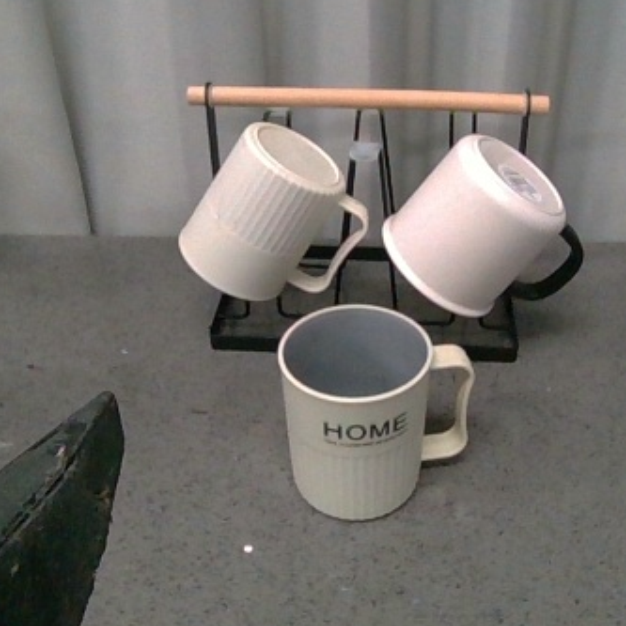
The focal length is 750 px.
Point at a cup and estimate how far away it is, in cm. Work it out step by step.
Location: (356, 361)
Edges: (368, 305), (394, 510)
Apparent size = sqrt((394 - 368)**2 + (510 - 305)**2) = 207 px
Physical size ~ 11.8 cm
Depth = focal length * physical size / apparent size = 750 * 11.8 / 207 = 42.8 cm
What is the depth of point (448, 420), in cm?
49.2
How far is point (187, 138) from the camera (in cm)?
65.7
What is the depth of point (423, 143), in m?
0.576
